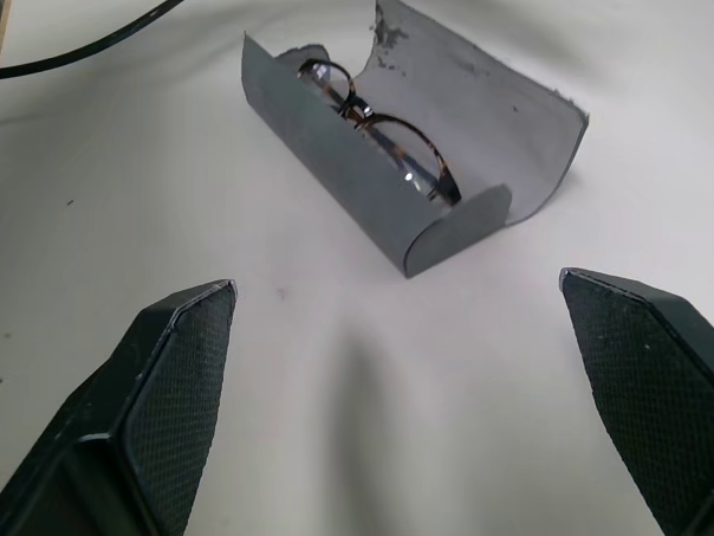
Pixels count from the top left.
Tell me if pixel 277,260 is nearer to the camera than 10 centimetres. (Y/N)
N
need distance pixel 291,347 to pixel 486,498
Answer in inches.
3.0 inches
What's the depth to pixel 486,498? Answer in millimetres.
128 millimetres
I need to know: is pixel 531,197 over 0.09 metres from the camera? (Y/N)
Y
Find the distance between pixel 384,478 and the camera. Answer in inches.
5.3 inches
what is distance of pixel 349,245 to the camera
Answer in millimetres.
197 millimetres
